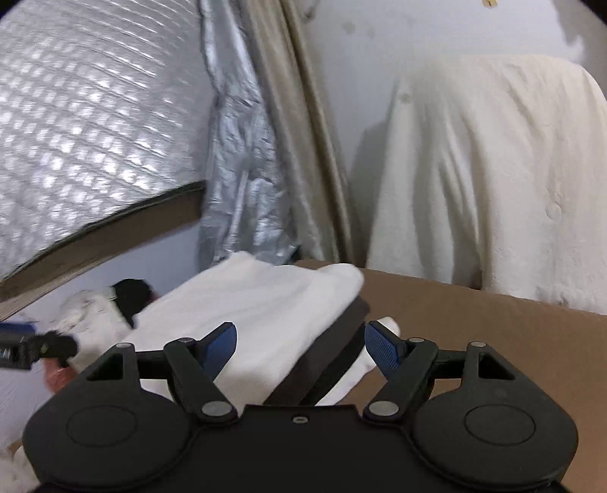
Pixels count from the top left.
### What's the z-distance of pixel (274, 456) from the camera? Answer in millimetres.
45mm.

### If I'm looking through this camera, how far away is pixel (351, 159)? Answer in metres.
1.241m.

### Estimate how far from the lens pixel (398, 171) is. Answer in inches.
30.1in.

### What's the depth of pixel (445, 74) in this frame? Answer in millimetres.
567mm.

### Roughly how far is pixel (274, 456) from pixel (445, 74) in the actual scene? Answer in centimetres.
86.7cm.

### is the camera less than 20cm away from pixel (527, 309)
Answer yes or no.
No.

